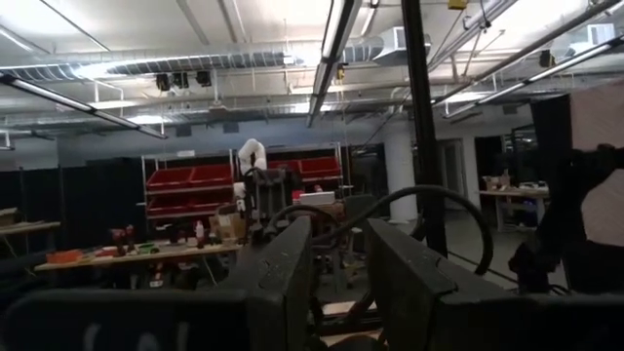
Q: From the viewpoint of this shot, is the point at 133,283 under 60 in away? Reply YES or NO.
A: NO.
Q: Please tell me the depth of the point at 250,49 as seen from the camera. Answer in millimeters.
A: Approximately 3682 mm.
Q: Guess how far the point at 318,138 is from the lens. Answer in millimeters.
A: Approximately 5365 mm.
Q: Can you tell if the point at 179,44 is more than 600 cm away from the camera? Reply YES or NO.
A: NO.
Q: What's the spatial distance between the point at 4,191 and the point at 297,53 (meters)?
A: Approximately 3.861 m.
